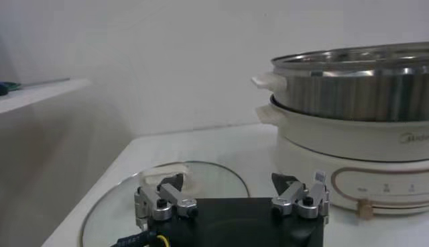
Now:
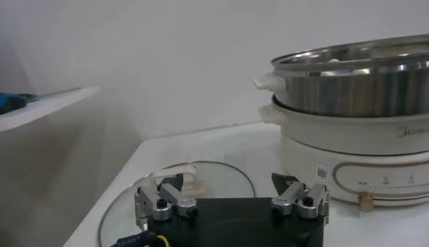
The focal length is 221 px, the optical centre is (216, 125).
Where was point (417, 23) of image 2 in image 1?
[414, 32]
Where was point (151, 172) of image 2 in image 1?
[141, 170]
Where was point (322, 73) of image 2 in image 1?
[324, 73]
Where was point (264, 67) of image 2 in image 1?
[264, 67]
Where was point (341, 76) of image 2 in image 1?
[344, 77]
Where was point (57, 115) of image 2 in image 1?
[43, 106]
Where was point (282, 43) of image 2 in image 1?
[281, 44]
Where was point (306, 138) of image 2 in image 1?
[305, 141]
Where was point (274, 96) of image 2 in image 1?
[273, 96]
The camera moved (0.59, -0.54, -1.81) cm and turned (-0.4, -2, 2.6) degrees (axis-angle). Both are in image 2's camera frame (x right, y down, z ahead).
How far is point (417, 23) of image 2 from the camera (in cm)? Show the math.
Same point in image 1: (414, 32)
Lens distortion: small
Without the rotation = (414, 32) rotated by (0.4, 2, -2.6) degrees = (424, 18)
Disparity in x = 424 − 417 = 7 px, too small to triangulate
Depth ≈ 65.4 cm
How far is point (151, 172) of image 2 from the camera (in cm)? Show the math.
Same point in image 1: (141, 170)
Lens distortion: small
Without the rotation = (141, 170) rotated by (0.4, 2, -2.6) degrees = (152, 171)
Disparity in x = 152 − 151 = 1 px, too small to triangulate
Depth ≈ 54.1 cm
